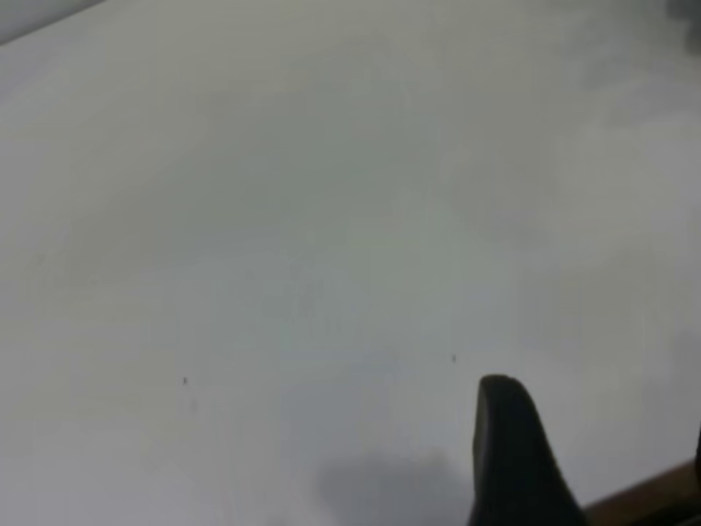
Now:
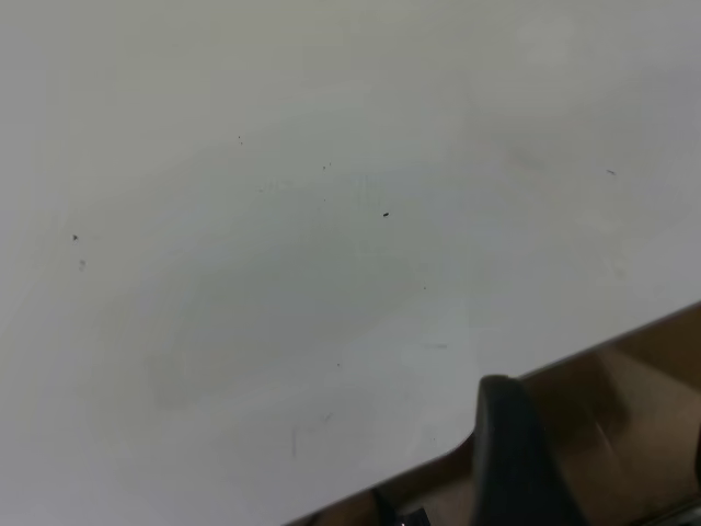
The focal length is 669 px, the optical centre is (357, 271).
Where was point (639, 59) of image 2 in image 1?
[681, 207]
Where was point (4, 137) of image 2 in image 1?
[114, 290]
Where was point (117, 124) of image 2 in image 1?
[212, 276]
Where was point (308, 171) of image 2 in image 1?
[382, 320]
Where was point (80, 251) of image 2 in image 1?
[190, 399]
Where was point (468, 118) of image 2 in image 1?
[524, 268]
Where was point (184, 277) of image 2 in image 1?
[280, 423]
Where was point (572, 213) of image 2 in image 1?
[620, 362]
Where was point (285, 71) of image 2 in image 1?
[357, 221]
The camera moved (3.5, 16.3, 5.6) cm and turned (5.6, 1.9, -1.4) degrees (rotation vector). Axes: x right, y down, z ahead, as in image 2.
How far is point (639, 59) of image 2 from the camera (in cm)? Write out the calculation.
In image 1: (681, 207)
Lens distortion: small
Corrected for the turn = (681, 207) rotated by (-5.6, -1.9, 1.4) degrees = (653, 281)
Parallax in y = 281 - 59 = 222 px
Pixels from centre = 281 - 271 = 10 px
Depth = (focal length * move down - pixels from centre * move ahead) / parallax = (669 * 16.3 - 10 * 5.6) / 222 = (10904.7 - 56) / 222 = 10848.7 / 222 = 48.9 cm
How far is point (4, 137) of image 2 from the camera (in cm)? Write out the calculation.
In image 1: (114, 290)
Lens distortion: small
Corrected for the turn = (114, 290) rotated by (-5.6, -1.9, 1.4) degrees = (85, 350)
Parallax in y = 350 - 137 = 213 px
Pixels from centre = 350 - 271 = 79 px
Depth = (focal length * move down - pixels from centre * move ahead) / parallax = (669 * 16.3 - 79 * 5.6) / 213 = (10904.7 - 442.4) / 213 = 10462.3 / 213 = 49.1 cm
